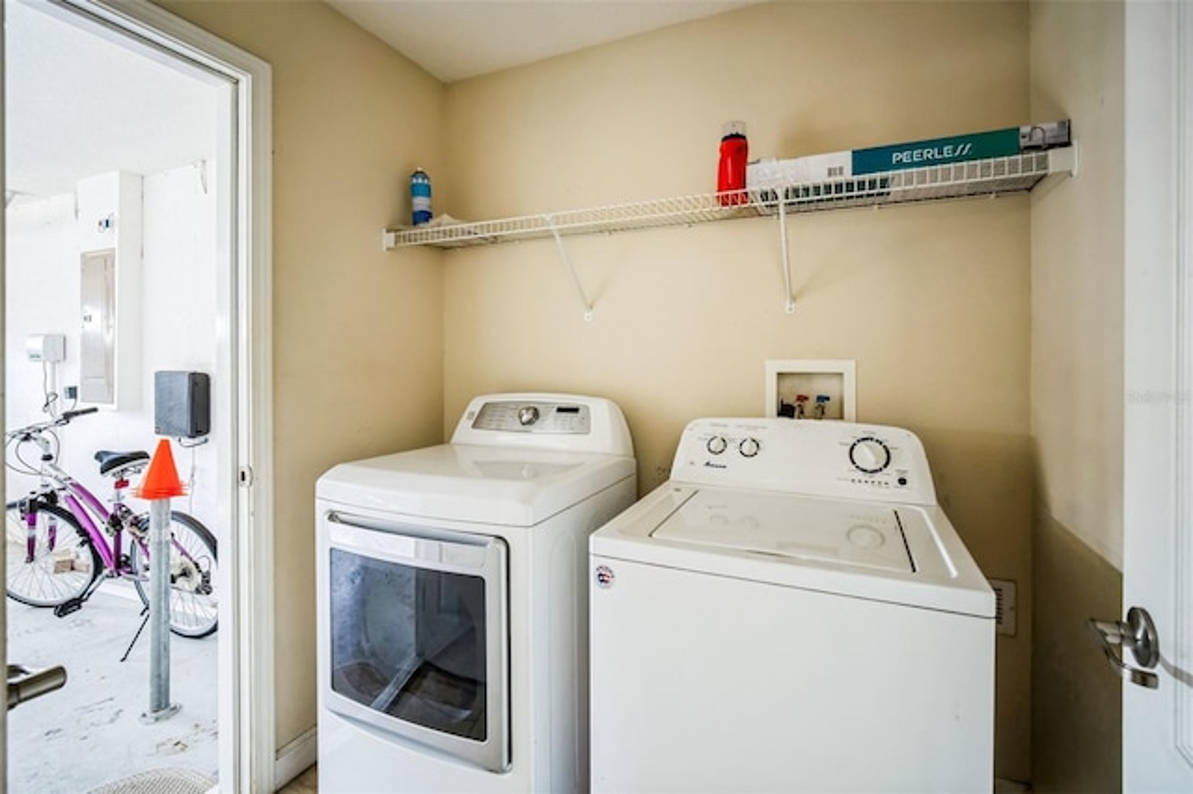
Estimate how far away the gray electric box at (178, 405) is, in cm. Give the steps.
Edge pixels: (182, 370), (182, 439)
Actual size ≈ 28.4 cm
Size in the image = 439 - 370 = 69 px
Focal length ≈ 520 px
Distance from the camera = focal length · actual size / size in the image = 520 · 28.4 / 69 = 214.0 cm
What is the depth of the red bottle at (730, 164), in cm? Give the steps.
Edge pixels: (733, 122), (732, 206)
Actual size ≈ 24.8 cm
Size in the image = √((733 - 732)² + (206 - 122)²) = 84 px
Distance from the camera = focal length · actual size / size in the image = 520 · 24.8 / 84 = 153.5 cm
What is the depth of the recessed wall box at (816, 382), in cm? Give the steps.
Edge pixels: (764, 390), (856, 390)
Actual size ≈ 29.9 cm
Size in the image = 856 - 764 = 92 px
Distance from the camera = focal length · actual size / size in the image = 520 · 29.9 / 92 = 169.0 cm
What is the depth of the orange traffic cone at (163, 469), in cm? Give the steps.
Edge pixels: (160, 438), (160, 501)
Actual size ≈ 24.6 cm
Size in the image = 501 - 438 = 63 px
Distance from the camera = focal length · actual size / size in the image = 520 · 24.6 / 63 = 203.0 cm
